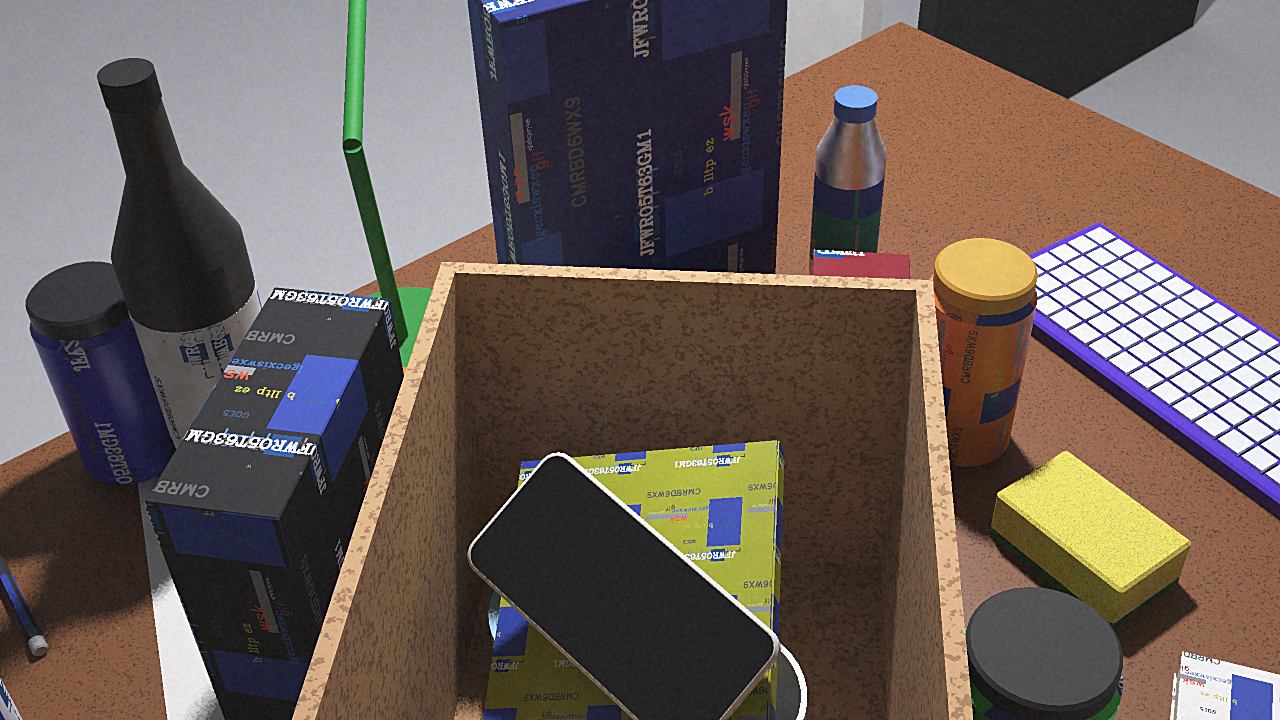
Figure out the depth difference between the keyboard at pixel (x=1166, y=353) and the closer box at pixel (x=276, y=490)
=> 35.0 cm
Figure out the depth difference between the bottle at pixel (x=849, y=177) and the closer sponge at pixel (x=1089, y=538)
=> 17.7 cm
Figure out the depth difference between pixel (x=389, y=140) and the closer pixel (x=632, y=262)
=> 151.0 cm
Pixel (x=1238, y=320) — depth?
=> 102.7 cm
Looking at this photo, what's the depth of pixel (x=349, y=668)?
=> 59.5 cm
